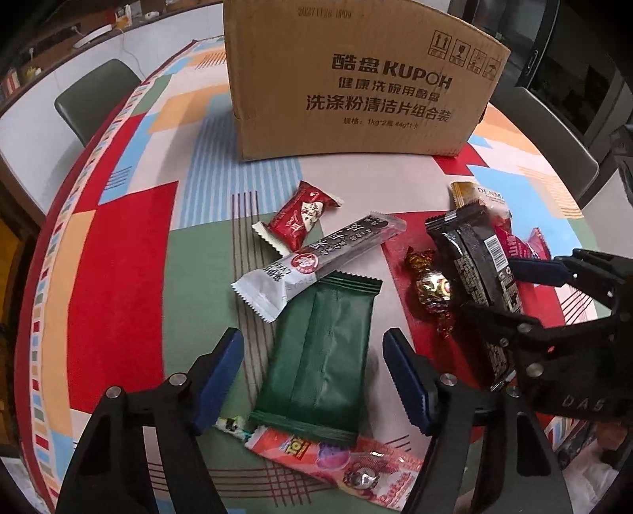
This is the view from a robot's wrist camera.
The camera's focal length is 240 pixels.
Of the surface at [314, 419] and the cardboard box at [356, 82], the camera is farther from the cardboard box at [356, 82].
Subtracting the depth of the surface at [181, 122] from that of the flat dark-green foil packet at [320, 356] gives -11 centimetres.
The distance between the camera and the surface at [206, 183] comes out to 18 centimetres.
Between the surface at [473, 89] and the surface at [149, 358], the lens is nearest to the surface at [149, 358].
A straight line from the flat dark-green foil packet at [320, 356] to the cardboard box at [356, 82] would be 18 centimetres long.
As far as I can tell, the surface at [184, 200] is 17 centimetres from the camera.
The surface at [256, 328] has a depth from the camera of 13 centimetres.
